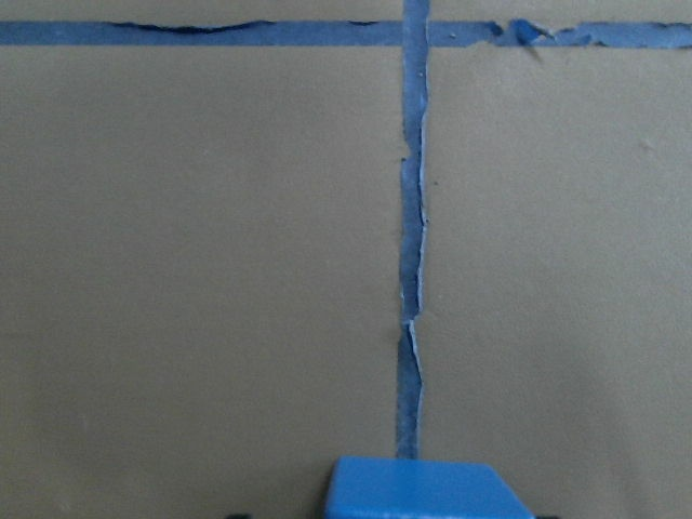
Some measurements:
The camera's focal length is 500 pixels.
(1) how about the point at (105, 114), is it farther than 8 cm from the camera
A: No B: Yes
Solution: B
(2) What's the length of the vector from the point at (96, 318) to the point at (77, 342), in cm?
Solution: 1.0 cm.
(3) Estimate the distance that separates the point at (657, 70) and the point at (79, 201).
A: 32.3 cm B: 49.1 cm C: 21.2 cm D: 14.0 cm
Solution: C
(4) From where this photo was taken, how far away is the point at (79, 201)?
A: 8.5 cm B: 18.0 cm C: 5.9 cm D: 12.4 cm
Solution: B
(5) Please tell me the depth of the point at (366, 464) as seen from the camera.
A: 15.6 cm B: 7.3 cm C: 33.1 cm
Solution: A
